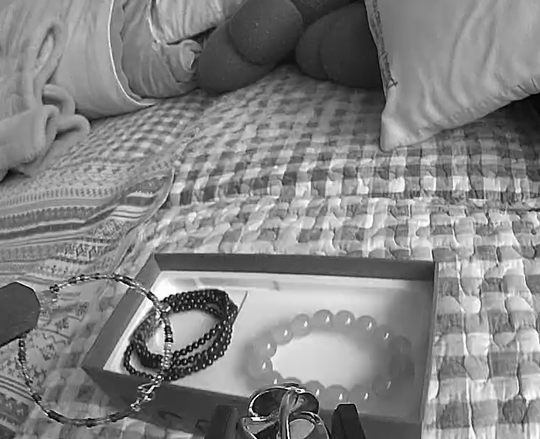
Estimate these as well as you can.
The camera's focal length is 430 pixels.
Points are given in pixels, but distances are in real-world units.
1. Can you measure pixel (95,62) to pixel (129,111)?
13.7 cm.
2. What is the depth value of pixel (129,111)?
88.1 cm.
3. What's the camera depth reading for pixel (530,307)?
23.2 cm.
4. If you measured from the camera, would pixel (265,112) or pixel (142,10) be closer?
Pixel (265,112).
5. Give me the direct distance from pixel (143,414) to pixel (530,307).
24.7 cm.
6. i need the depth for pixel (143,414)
22.5 cm.
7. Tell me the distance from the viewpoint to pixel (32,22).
94.0 cm.
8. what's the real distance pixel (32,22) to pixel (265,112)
79.3 cm.
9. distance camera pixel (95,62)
79.5 cm.
